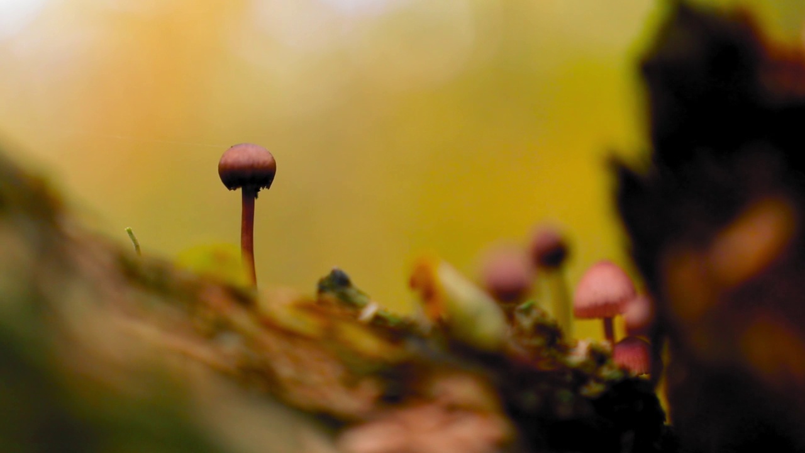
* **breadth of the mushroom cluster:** 0.012 m
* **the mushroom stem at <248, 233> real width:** 0.002 m
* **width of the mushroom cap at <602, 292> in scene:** 0.009 m
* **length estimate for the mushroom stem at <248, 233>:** 0.015 m
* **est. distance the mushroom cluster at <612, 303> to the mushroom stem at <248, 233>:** 0.059 m
